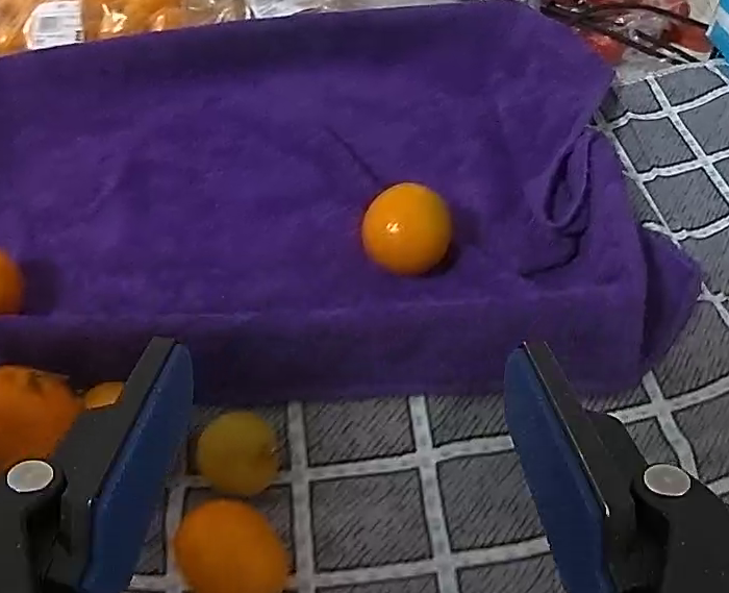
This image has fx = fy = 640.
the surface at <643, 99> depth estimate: 0.307 m
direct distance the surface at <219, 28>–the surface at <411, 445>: 0.249 m
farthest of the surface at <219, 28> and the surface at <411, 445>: The surface at <219, 28>
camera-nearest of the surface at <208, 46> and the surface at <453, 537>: The surface at <453, 537>
